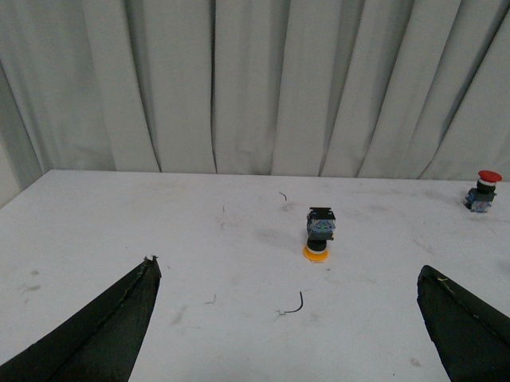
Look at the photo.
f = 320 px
Which way should the end effector shift to line up with the yellow button at <319, 232>, left or right?
Answer:
Easy: right.
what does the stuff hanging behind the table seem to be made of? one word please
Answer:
fabric
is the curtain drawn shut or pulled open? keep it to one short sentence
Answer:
it's drawn shut across the back.
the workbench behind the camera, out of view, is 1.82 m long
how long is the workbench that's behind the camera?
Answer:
1.82 m long
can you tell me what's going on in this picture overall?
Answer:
a pale tabletop with some dark marks on it sits in front of a pleated grey curtain. two small dark parts with brightly coloured ends are on the table, one near the middle and one off to the right. two black gripper fingers poke in from the lower left and lower right.
